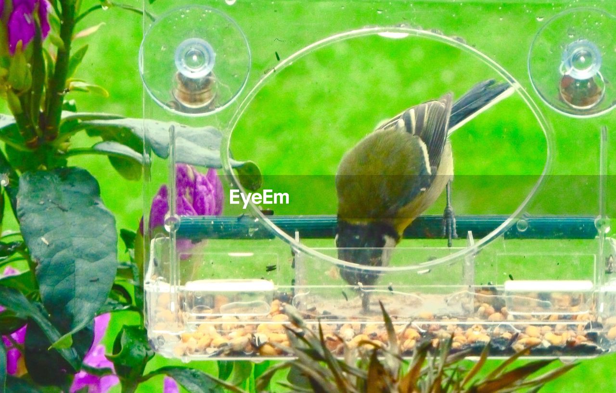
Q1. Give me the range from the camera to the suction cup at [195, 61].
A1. 48.3 cm.

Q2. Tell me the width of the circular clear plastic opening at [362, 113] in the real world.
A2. 13.3 cm.

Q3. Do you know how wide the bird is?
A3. 5.3 cm.

